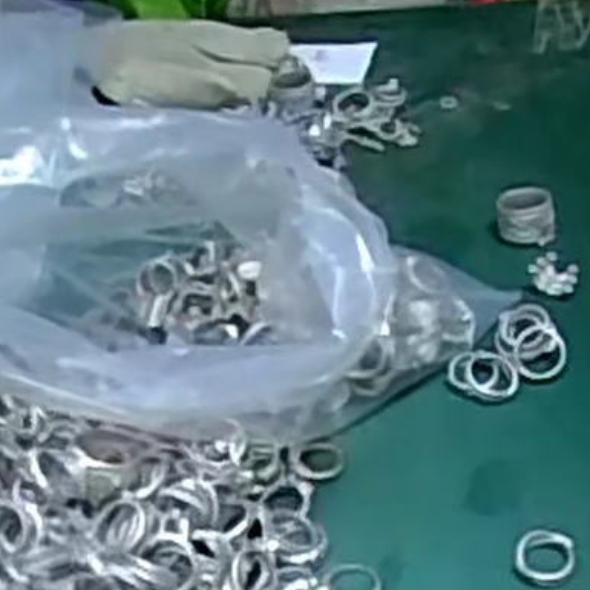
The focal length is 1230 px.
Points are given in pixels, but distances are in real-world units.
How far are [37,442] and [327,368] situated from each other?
0.130m

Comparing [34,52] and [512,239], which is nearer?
[512,239]

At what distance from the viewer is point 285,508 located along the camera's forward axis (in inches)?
18.30

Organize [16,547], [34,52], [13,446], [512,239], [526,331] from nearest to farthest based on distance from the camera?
[16,547], [13,446], [526,331], [512,239], [34,52]

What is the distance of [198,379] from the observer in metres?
0.423

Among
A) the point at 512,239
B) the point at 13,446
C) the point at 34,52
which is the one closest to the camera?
the point at 13,446

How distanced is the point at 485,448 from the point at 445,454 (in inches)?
0.63

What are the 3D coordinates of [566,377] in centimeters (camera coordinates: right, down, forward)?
(11.3, 3.5, 50.9)

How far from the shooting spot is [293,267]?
1.387ft

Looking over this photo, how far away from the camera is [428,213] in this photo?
2.002 feet

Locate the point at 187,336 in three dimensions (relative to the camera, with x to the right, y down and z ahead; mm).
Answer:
(-45, 17, 533)

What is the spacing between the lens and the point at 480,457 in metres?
0.481

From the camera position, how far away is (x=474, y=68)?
2.436 ft

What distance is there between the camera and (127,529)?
1.402 feet

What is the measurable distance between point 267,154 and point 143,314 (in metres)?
0.142

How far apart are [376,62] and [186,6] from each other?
3.273 ft

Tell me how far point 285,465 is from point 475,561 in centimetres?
8.6

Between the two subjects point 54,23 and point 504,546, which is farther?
point 54,23

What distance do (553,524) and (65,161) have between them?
217 mm

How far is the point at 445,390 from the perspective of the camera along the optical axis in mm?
513

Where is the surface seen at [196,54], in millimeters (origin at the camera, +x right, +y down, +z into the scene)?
(-58, -143, 730)

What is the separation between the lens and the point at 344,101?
715 mm
